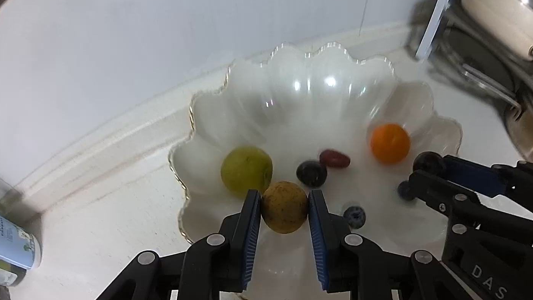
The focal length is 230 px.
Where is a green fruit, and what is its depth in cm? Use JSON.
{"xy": [247, 166], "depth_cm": 19.7}
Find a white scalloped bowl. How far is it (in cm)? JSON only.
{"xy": [298, 104], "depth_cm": 28.1}
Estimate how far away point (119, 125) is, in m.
0.220
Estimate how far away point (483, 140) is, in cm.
27.7
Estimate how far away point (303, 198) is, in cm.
11.6
